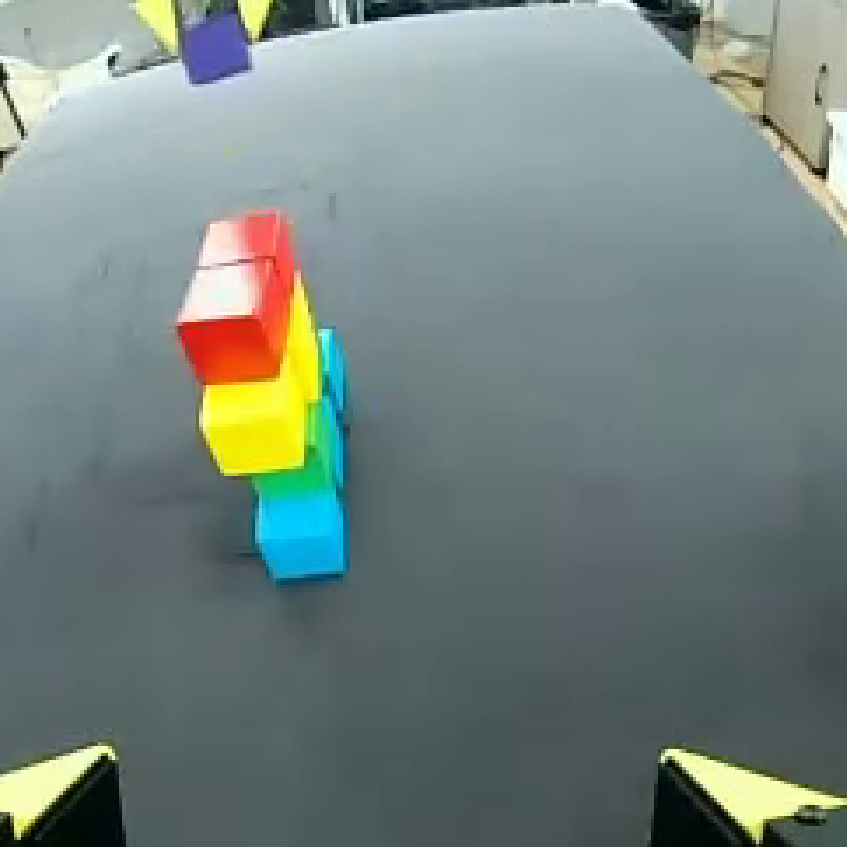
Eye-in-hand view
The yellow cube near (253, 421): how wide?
3.6 centimetres
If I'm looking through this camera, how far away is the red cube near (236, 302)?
23.8 centimetres
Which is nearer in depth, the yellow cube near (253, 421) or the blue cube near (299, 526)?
The yellow cube
